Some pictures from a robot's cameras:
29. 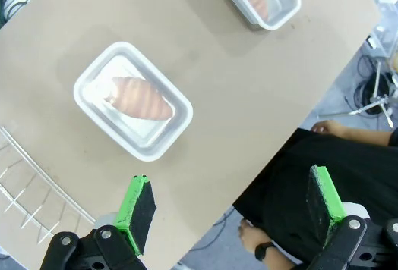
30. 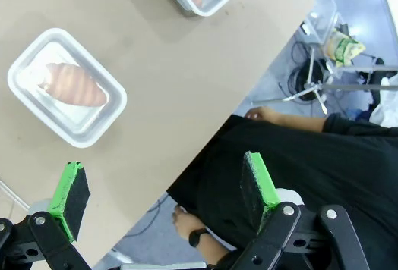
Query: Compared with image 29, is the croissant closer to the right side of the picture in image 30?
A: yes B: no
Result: B
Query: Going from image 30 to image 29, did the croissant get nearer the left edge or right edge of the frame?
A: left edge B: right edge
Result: B
